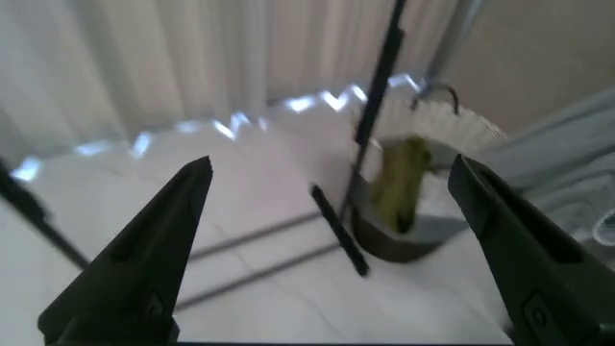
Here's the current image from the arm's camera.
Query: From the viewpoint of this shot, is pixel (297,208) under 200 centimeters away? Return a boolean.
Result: True
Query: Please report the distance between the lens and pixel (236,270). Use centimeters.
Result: 100.7 centimeters
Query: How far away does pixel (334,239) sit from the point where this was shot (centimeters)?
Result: 111.9 centimeters
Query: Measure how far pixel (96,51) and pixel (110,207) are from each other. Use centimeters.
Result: 52.9 centimeters
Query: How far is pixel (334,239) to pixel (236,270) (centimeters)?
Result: 35.5 centimeters
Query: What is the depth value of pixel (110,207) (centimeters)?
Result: 110.5 centimeters
